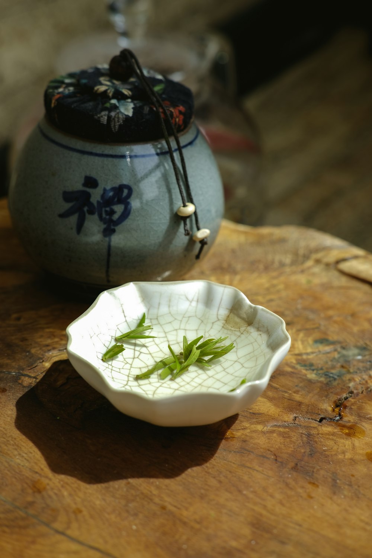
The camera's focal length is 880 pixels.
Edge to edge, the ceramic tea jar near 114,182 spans 9 centimetres.
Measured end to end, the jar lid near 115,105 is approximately 6 centimetres.
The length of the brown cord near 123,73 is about 9 centimetres.
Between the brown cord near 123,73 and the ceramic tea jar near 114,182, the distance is 5 centimetres.
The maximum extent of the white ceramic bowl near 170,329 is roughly 9 centimetres.
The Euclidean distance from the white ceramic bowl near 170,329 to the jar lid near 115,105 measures 10 centimetres.
